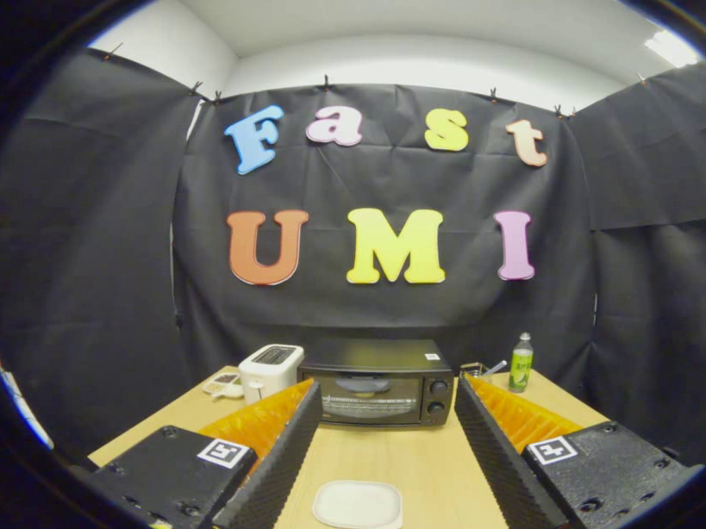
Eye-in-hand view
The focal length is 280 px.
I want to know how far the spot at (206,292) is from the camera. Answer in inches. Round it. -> About 38 inches.
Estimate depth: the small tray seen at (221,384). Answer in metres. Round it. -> About 0.71 metres.
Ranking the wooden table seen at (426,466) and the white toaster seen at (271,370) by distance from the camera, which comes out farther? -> The white toaster.
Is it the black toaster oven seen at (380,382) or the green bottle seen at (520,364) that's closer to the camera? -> The black toaster oven.
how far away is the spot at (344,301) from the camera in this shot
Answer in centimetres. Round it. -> About 97 centimetres.
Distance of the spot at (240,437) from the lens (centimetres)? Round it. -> About 8 centimetres.
